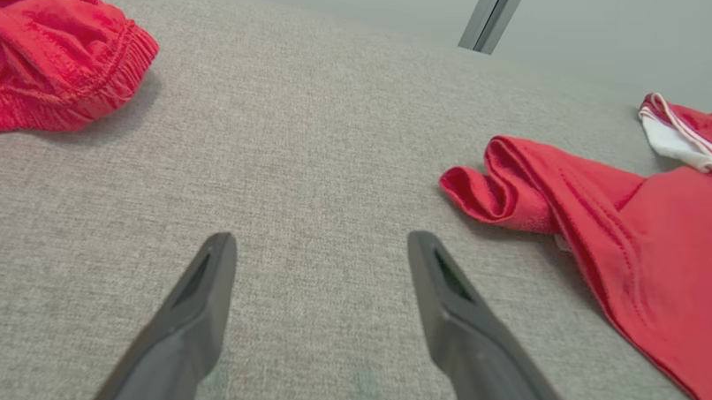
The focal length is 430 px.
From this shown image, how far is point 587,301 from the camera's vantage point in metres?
0.189

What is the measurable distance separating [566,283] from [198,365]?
0.164m

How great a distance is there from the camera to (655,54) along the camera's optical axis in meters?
0.714

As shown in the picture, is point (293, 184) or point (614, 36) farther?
point (614, 36)

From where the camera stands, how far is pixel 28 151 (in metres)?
0.160

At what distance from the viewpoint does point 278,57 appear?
0.876ft

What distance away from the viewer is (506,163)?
0.208 meters

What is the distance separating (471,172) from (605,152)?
146mm

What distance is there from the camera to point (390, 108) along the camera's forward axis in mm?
255

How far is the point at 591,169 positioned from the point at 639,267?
0.052 meters

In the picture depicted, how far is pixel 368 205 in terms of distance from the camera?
191 mm

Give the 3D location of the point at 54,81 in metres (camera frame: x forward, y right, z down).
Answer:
(0.147, -0.109, -0.043)

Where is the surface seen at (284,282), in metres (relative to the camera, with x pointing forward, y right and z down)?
(0.154, -0.025, 0.029)

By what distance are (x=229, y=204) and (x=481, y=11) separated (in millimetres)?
594

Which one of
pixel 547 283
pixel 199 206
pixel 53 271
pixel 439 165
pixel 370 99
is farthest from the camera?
pixel 370 99

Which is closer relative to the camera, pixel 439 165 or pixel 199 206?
pixel 199 206

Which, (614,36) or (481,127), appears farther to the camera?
(614,36)

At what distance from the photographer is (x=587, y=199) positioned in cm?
19.1

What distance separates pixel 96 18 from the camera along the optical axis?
0.167 meters

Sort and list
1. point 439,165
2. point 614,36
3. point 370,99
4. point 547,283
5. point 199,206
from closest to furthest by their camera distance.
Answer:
point 199,206
point 547,283
point 439,165
point 370,99
point 614,36

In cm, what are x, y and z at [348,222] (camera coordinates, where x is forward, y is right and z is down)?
(18.1, -0.3, 1.0)

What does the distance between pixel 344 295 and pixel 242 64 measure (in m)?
0.157

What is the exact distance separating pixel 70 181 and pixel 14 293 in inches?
1.86
